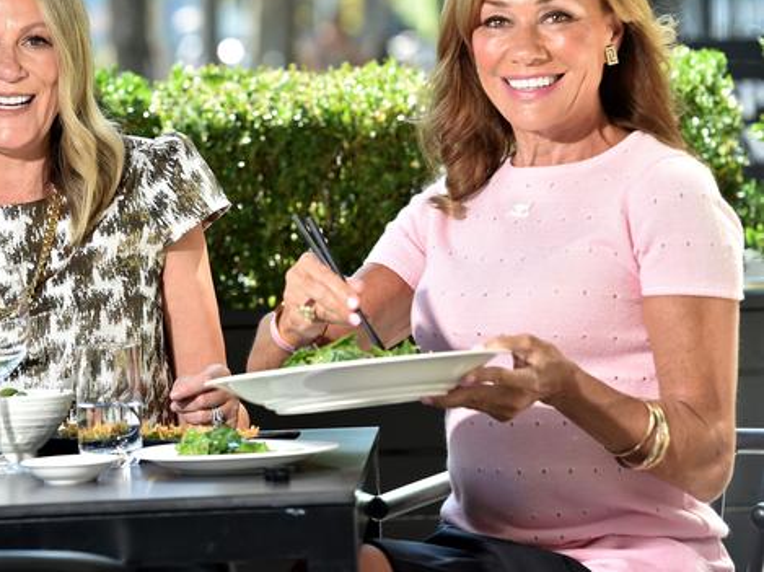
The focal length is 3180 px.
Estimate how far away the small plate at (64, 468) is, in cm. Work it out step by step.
Endpoints: (21, 466), (119, 460)
Actual span ≈ 16.5 cm
Span in pixels = √((119 - 21)² + (466 - 460)²) = 98 px
Depth = focal length · actual span / span in pixels = 3180 · 16.5 / 98 = 535.4 cm
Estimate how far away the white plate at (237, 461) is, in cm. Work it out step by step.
Endpoints: (137, 458), (338, 446)
Actual span ≈ 33.8 cm
Span in pixels = √((338 - 137)² + (458 - 446)²) = 201 px
Depth = focal length · actual span / span in pixels = 3180 · 33.8 / 201 = 534.7 cm
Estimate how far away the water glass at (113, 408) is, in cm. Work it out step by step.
Endpoints: (128, 340), (125, 461)
Actual span ≈ 21.4 cm
Span in pixels = √((128 - 125)² + (461 - 340)²) = 121 px
Depth = focal length · actual span / span in pixels = 3180 · 21.4 / 121 = 562.4 cm
